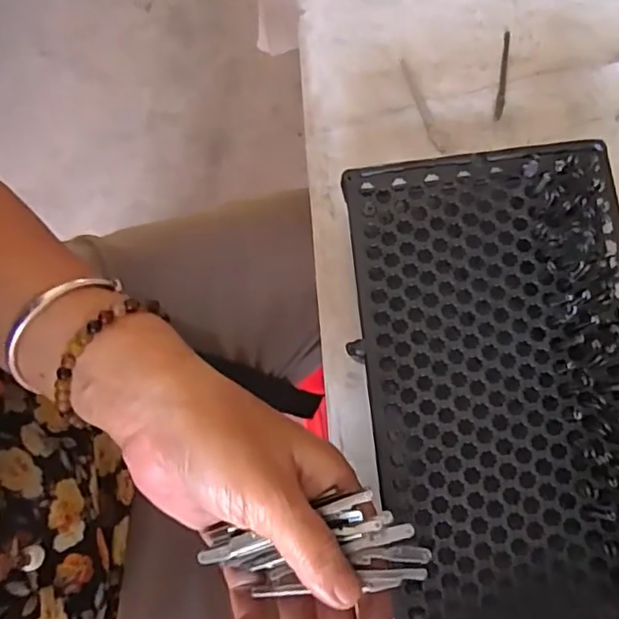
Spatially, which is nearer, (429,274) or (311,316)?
(429,274)

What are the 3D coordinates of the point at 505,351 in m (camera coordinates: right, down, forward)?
(0.100, 0.022, 0.291)

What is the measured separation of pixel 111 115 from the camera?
1.182 m

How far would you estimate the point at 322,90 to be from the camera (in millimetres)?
395

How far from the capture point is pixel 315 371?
493mm

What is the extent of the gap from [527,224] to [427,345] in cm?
8.4

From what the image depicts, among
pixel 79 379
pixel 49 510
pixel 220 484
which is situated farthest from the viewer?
pixel 49 510

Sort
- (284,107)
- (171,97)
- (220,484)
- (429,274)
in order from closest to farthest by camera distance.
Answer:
(220,484)
(429,274)
(284,107)
(171,97)

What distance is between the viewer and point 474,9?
1.296 ft

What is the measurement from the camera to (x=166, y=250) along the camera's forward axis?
497 mm

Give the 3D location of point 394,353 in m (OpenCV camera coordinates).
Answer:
(0.044, 0.022, 0.297)

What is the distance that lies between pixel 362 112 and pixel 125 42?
946 mm

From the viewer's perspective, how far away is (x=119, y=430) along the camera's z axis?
0.259 metres

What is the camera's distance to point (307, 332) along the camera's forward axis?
498 millimetres

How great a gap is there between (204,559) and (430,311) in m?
0.154

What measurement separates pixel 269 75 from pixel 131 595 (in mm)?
891

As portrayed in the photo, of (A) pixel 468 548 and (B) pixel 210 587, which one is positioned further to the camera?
(B) pixel 210 587

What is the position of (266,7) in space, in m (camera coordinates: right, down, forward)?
(-0.039, -0.292, 0.579)

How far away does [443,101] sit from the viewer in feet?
1.264

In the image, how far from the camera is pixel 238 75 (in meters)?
1.111

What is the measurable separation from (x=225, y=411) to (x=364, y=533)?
0.082 m

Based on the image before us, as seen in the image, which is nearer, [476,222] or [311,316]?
[476,222]

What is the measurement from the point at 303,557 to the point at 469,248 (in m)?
0.167
